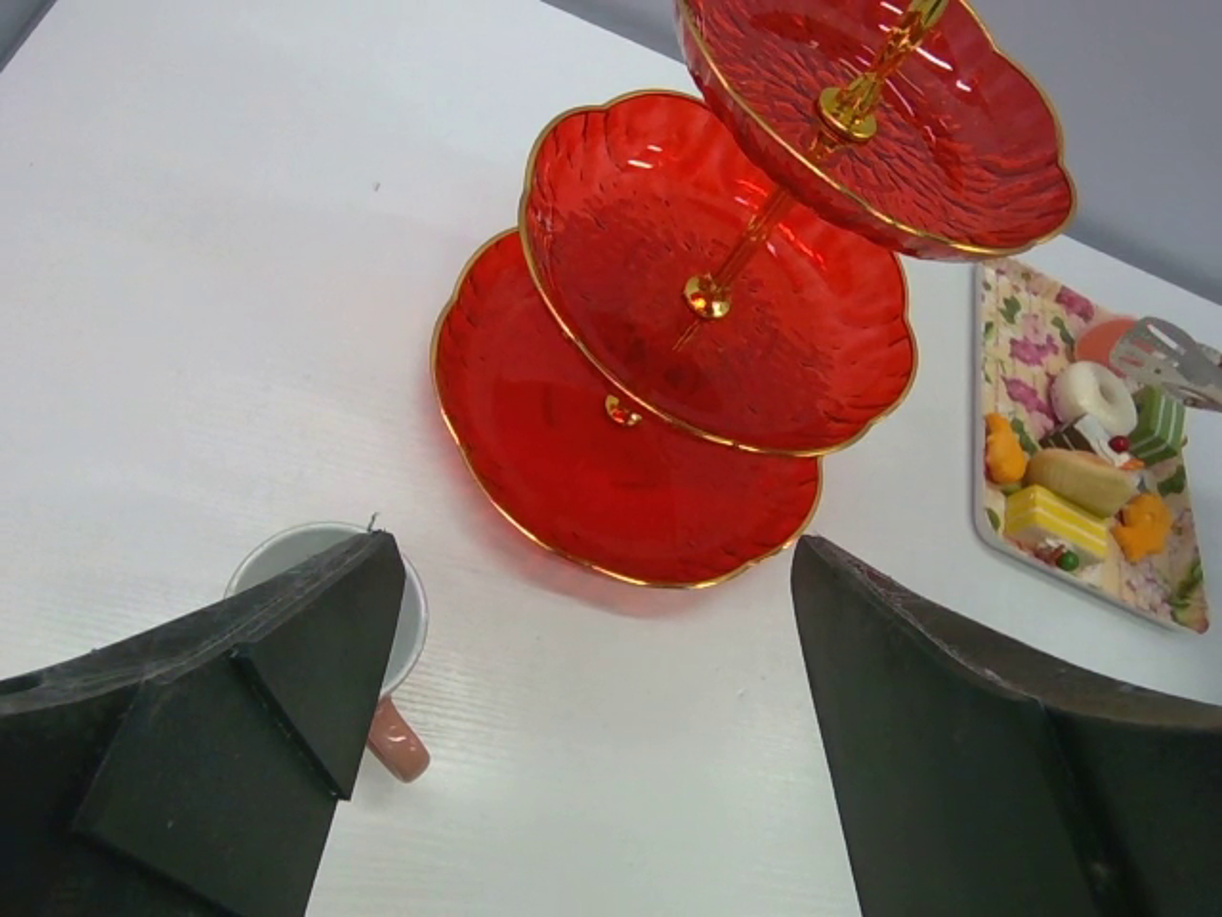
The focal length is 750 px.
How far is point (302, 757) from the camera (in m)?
0.10
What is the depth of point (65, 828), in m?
0.06
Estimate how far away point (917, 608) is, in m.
0.10
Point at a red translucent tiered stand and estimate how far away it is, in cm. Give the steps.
Location: (684, 329)
Edge pixels: (564, 113), (897, 400)
Size in pixels = √((897 - 564)² + (400 - 113)²) = 440 px
Actual size ≈ 19.2 cm
Depth = focal length × actual size / size in pixels = 750 × 19.2 / 440 = 32.7 cm
